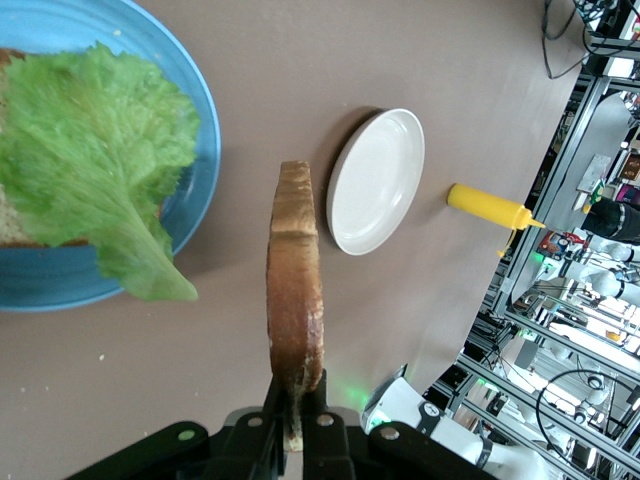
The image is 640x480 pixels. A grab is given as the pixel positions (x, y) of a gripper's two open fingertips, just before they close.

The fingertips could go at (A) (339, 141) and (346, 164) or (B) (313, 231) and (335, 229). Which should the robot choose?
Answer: A

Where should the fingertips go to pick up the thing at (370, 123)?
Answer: [[333, 148], [354, 153]]

